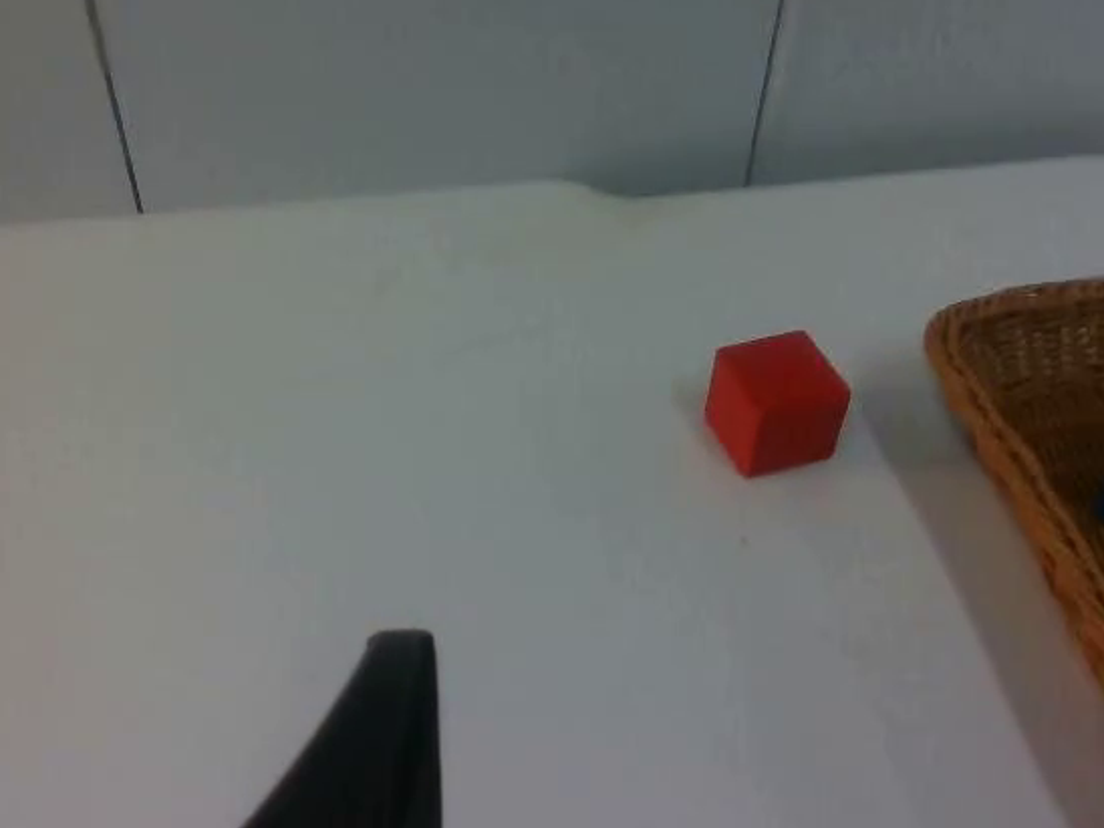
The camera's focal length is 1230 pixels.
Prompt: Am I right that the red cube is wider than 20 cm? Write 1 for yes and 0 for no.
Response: 0

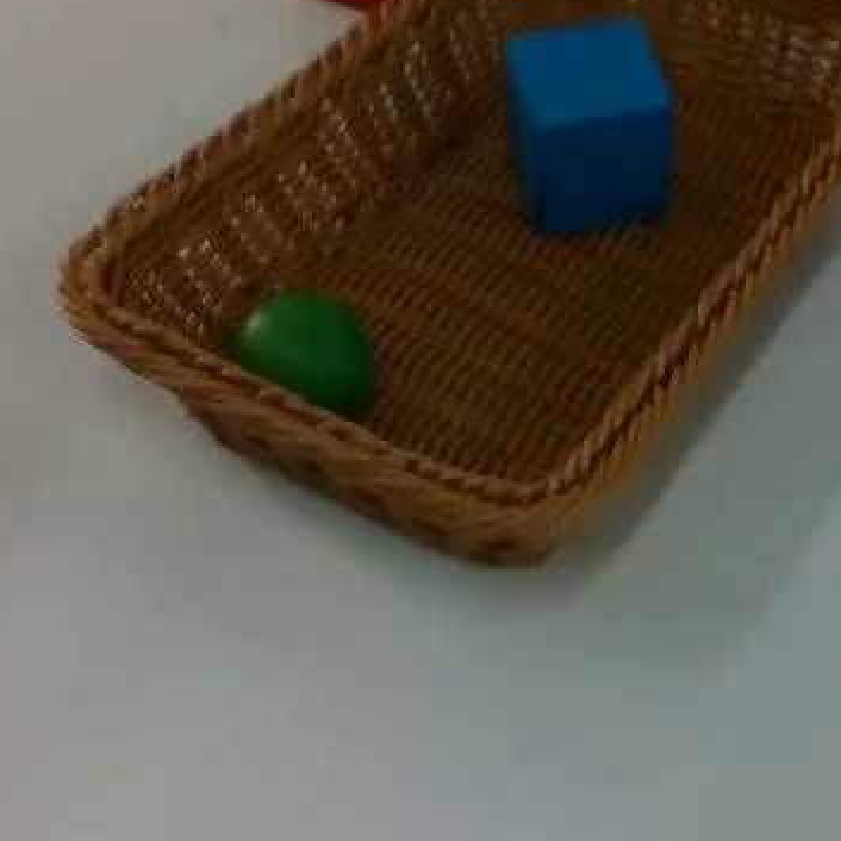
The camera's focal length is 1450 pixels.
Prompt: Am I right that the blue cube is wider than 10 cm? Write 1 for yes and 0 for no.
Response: 0

